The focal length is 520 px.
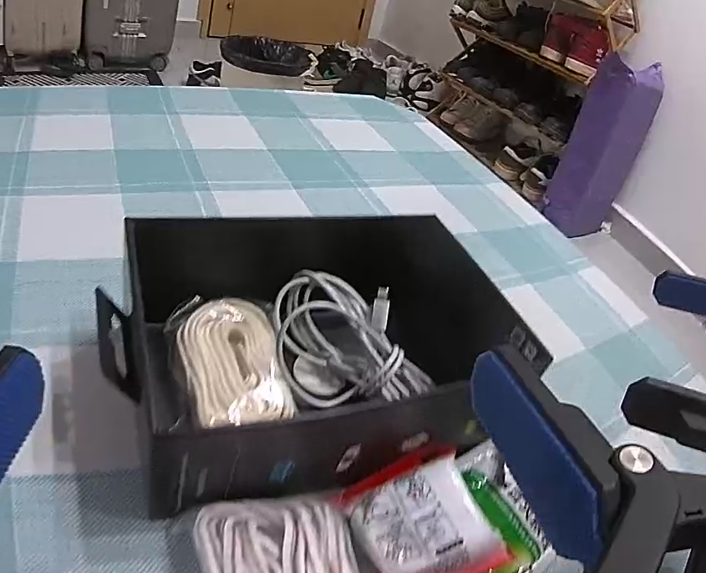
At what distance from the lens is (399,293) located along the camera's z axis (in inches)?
12.41

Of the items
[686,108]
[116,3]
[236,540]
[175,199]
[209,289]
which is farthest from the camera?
[116,3]

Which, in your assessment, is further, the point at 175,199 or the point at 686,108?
the point at 686,108

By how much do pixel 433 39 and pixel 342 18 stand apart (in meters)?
0.534

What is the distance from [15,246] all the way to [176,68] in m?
1.727

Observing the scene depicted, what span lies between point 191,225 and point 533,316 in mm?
264

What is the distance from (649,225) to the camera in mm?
1435

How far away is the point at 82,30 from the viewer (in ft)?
4.797

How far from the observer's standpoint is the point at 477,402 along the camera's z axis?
11.5 cm

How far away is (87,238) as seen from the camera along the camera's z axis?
302mm

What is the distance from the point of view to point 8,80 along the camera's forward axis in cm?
133.5

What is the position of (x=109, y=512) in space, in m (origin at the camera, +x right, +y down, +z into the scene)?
(-0.095, 0.099, 0.183)

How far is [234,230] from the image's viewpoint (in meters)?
0.243

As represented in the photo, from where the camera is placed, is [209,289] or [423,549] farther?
[209,289]

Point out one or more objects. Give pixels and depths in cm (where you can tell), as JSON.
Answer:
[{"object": "coiled cream rope", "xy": [234, 364]}, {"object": "tangled white cable", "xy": [346, 329]}, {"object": "white red-edged sachet", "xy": [422, 521], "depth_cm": 19.6}]

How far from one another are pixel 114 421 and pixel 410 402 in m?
0.135

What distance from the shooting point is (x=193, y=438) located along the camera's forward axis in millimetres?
150

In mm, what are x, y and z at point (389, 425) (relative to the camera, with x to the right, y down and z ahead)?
(15, 54, 194)
